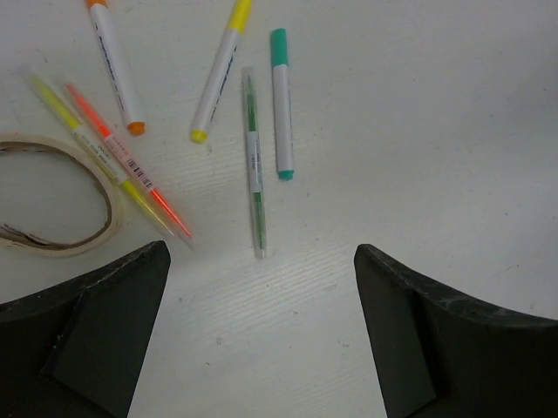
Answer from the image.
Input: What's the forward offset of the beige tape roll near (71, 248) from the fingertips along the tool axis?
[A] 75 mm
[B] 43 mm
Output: [B]
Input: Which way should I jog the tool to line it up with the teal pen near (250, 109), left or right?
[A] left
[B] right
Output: [A]
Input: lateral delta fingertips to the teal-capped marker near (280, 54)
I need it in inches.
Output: 0.4 in right.
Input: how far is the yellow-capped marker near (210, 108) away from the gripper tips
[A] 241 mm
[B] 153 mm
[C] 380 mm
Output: [B]
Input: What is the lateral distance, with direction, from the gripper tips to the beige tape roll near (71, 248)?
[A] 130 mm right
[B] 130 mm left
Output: [B]
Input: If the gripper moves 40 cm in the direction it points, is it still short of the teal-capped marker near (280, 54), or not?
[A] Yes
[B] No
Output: [B]
